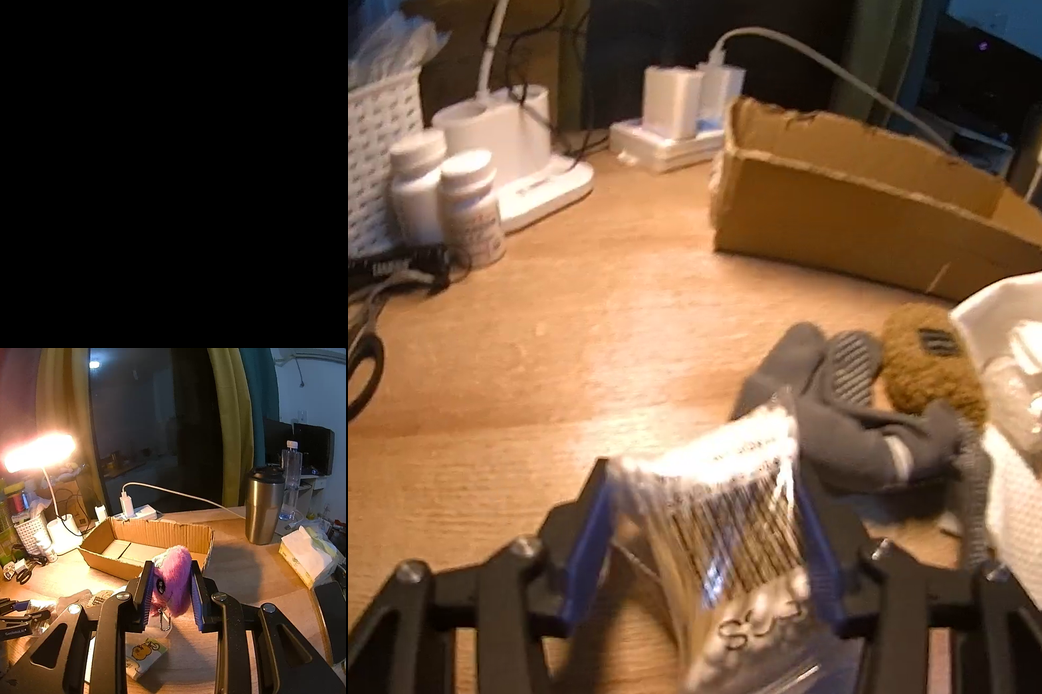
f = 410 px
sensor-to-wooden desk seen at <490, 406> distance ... 153 mm
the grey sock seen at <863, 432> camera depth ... 134 mm
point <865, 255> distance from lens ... 227 mm
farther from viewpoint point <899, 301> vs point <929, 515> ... Point <899, 301>
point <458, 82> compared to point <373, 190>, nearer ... Point <373, 190>
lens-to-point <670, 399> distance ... 168 mm
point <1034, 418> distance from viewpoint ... 144 mm
